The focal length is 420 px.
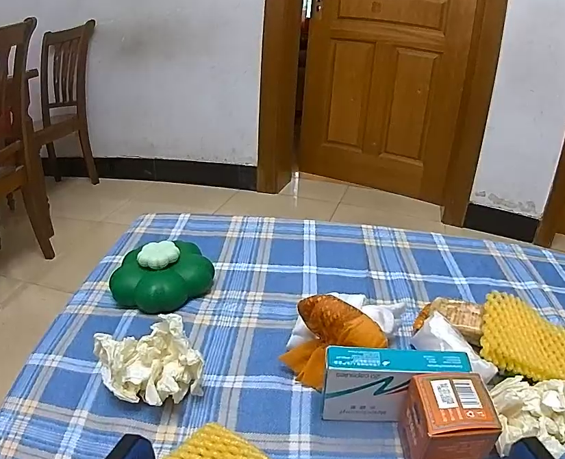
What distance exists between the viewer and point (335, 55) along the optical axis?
6.524ft

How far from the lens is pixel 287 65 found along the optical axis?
188.8 centimetres

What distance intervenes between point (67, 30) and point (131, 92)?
1.900 feet

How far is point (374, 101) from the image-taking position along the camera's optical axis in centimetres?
199.1

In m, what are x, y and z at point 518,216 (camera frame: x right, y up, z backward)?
(1.054, 0.101, -1.702)

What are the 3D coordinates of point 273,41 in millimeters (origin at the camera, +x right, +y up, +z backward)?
(-59, 838, -1739)

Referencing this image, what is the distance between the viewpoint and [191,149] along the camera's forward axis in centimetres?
210.2

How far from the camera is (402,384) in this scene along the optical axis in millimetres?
228

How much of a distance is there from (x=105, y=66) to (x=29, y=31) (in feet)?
3.033

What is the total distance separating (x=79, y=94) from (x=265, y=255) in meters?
2.061

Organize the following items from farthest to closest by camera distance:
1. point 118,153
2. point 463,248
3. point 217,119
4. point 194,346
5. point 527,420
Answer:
point 118,153 → point 217,119 → point 463,248 → point 194,346 → point 527,420

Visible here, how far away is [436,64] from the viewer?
1.763m

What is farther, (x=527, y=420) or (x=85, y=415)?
(x=85, y=415)

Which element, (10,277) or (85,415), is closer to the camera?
(85,415)

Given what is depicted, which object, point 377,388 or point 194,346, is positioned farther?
point 194,346

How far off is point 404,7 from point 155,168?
1481mm

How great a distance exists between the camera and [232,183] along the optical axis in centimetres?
211.0

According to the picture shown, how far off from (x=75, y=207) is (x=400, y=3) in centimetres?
184.3

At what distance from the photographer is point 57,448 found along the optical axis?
0.221 meters

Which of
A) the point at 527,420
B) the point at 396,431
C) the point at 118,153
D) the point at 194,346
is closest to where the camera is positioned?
the point at 527,420

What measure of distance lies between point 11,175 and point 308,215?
4.069 feet

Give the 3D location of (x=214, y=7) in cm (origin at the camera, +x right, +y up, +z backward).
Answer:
(-33.5, 103.4, -174.0)

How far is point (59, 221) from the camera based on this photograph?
1857 millimetres
